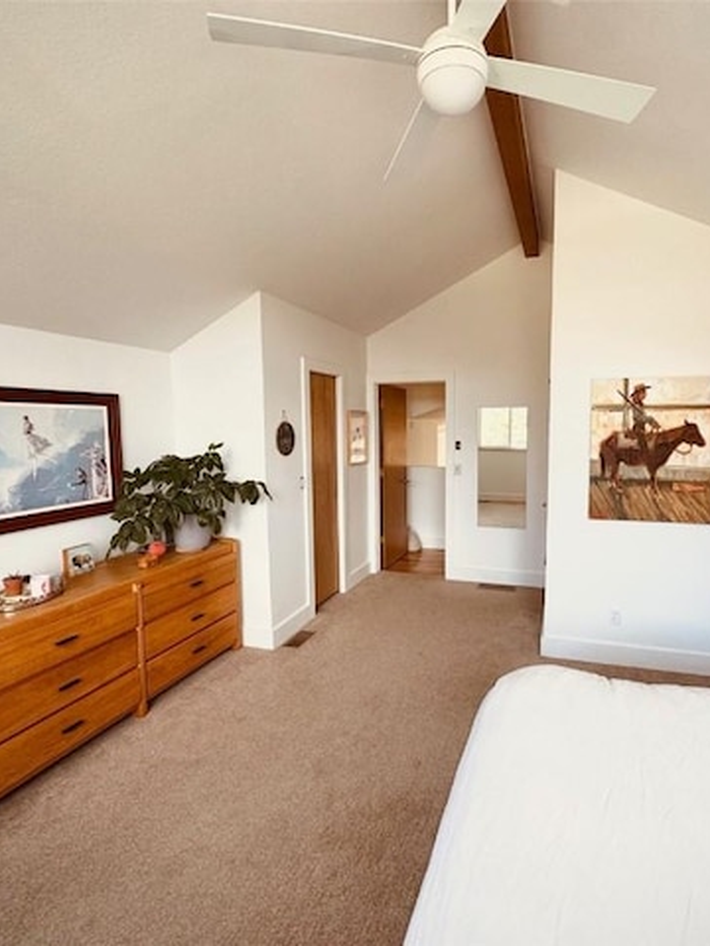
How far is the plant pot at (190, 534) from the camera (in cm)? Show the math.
Endpoints: (173, 534), (212, 534)
Physical size ≈ 24.7 cm
Apparent size = 212 - 173 = 39 px
Focal length ≈ 490 px
Distance from the camera = focal length · physical size / apparent size = 490 · 24.7 / 39 = 310.3 cm
